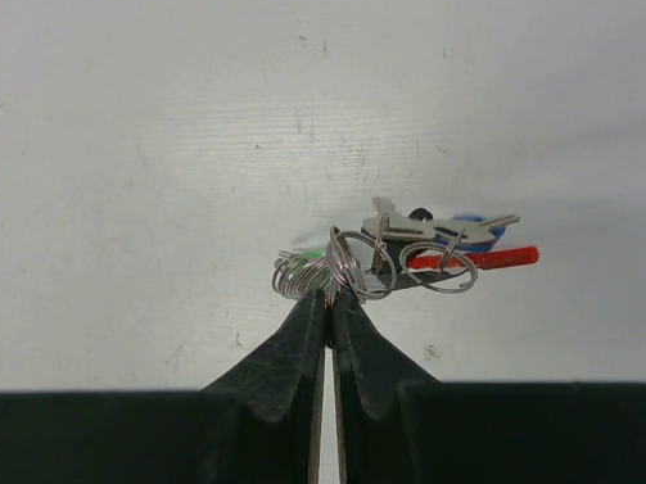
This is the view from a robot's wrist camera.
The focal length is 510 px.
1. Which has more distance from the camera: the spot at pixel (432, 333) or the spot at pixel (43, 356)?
The spot at pixel (43, 356).
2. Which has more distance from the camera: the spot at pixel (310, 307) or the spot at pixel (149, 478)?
The spot at pixel (310, 307).
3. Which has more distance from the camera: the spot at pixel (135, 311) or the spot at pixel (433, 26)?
The spot at pixel (135, 311).
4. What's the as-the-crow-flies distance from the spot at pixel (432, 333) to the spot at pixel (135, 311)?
Around 9.1 inches.
